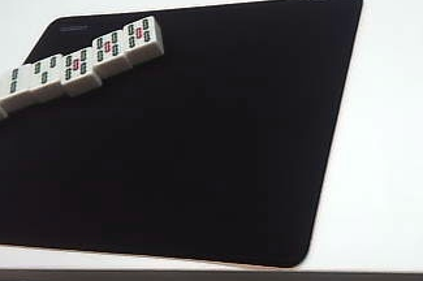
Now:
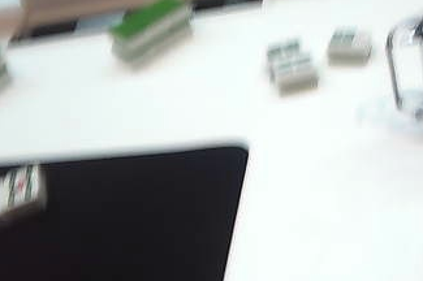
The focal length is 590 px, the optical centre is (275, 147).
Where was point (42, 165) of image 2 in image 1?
[157, 15]
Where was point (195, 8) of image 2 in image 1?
out of view
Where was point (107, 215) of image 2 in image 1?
[221, 61]
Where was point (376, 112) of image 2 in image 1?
out of view
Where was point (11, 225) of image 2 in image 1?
[133, 66]
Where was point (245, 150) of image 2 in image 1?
out of view
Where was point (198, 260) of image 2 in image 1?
[312, 104]
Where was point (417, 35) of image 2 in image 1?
out of view
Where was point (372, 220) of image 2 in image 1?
out of view
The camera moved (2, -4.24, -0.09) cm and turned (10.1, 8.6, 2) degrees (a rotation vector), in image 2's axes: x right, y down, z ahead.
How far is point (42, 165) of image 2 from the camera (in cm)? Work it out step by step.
Match in image 1: (157, 15)
Lens distortion: small
With the camera's turn undone = (157, 15) rotated by (-10.1, -8.6, -2) degrees = (62, 124)
Disparity in y = 124 - 165 = -41 px
Pixels from centre = 124 - 147 = -23 px
Depth = (focal length * move down - pixels from centre * move ahead) / disparity = (590 * (-4.24) - (-23) * (-0.09)) / (-41) = (-2501.6 - 2.07) / (-41) = -2503.67 / (-41) = 61.1 cm
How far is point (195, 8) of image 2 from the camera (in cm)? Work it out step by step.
Match in image 1: out of view, so can't triangulate
Estimated depth: about 82.5 cm
